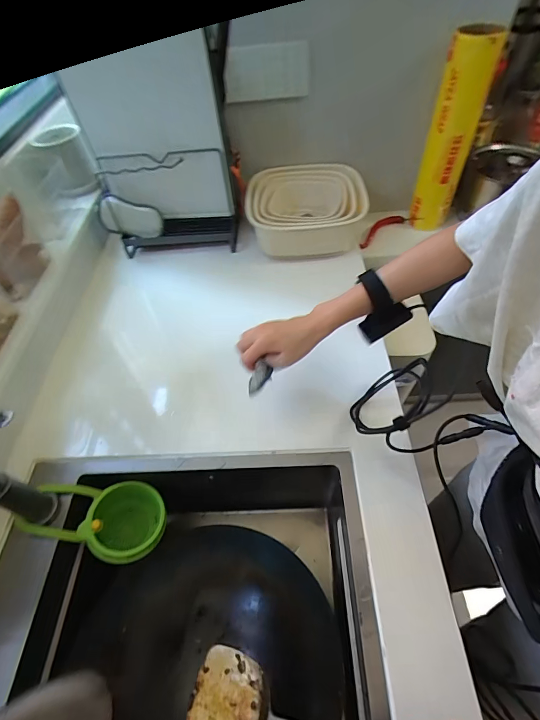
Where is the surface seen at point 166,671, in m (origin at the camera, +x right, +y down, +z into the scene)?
(-0.133, 0.400, 0.463)

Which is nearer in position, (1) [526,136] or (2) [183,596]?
(2) [183,596]

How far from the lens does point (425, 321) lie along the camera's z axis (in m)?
0.664

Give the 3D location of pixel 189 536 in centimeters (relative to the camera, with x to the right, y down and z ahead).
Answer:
(-12.7, 27.9, 57.1)

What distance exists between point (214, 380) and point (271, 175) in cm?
51.2

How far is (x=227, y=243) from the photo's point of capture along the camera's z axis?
799 millimetres

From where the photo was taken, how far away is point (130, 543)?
1.847 feet

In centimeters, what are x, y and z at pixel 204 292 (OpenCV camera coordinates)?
(-15.1, -15.6, 83.7)

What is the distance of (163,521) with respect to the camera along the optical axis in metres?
0.537

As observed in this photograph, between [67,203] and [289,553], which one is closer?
[289,553]

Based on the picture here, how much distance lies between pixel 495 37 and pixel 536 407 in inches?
25.97

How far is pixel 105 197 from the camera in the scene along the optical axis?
2.467 feet

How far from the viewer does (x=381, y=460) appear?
1.661 feet

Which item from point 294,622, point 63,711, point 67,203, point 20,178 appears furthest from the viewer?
point 67,203

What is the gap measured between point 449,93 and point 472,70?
0.050m

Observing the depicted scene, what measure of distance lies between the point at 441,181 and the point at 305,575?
795 millimetres

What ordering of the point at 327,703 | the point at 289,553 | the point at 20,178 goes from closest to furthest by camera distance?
the point at 327,703, the point at 289,553, the point at 20,178

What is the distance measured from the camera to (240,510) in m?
0.653

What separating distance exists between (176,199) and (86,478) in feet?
1.963

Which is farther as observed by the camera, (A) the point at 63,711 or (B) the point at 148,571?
(B) the point at 148,571

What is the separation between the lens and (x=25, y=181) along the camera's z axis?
0.741 metres

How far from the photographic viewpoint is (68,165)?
35.99 inches

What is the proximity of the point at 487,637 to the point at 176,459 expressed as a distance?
1.632 ft
